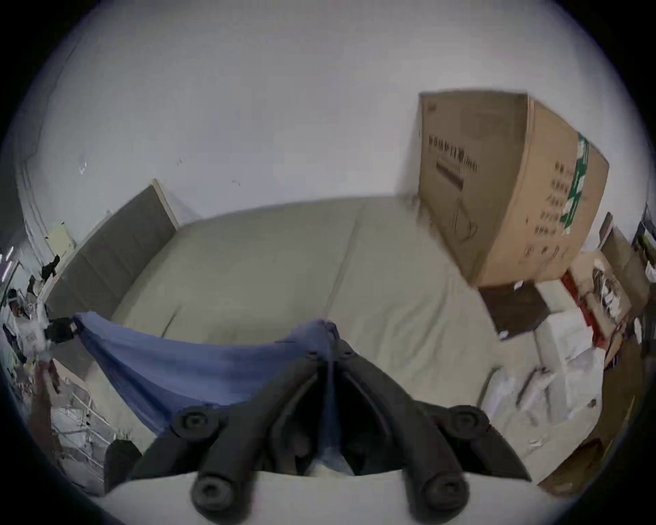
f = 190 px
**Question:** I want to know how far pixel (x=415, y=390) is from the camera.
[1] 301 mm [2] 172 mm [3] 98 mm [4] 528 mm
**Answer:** [1]

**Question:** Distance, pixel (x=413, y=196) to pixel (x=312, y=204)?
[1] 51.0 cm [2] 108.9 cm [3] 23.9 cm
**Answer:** [1]

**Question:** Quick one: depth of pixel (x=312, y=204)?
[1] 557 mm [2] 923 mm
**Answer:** [2]

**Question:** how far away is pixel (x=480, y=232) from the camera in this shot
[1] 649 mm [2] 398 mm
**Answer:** [2]

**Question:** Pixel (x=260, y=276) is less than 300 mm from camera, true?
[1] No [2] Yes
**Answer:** [1]

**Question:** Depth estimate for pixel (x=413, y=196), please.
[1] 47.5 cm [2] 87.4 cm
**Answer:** [2]

